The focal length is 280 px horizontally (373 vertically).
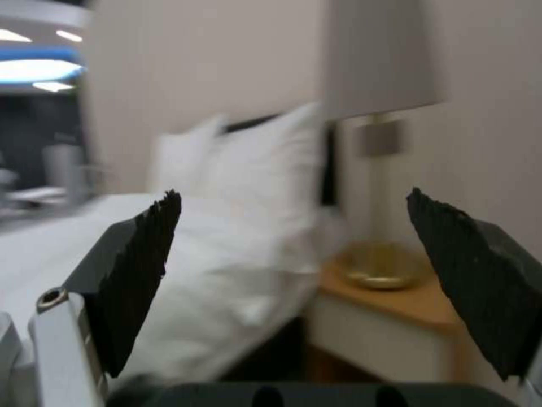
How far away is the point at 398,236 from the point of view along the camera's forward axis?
3.330 ft

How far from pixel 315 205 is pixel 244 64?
75.3 cm

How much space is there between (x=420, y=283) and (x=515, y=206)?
329 millimetres

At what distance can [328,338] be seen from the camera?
80.7 centimetres

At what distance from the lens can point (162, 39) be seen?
78.06 inches

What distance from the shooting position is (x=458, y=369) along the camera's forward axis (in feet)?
2.240

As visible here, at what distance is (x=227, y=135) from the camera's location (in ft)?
5.046

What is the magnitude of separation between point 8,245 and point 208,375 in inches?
40.31

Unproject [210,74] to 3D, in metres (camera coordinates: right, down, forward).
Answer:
(-0.378, -0.597, 1.662)

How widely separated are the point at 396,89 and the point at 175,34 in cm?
169.1

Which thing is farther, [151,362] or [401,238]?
[401,238]

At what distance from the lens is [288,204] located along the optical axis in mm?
994

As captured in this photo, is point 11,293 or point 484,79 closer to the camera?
point 11,293

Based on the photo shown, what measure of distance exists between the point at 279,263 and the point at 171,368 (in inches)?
12.07

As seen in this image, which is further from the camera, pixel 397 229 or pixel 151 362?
pixel 397 229

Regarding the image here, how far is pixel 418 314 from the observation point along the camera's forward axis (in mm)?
624

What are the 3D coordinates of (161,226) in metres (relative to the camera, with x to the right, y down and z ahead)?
(-0.041, 0.006, 0.101)

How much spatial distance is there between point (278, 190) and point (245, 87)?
658 mm

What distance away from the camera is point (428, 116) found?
2.956 feet

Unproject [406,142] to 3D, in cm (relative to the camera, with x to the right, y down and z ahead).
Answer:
(46.3, -16.7, 95.8)

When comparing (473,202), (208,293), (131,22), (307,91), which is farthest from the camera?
(131,22)

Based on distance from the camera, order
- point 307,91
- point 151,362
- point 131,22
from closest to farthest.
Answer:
point 151,362
point 307,91
point 131,22

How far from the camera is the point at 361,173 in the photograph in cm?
109.6
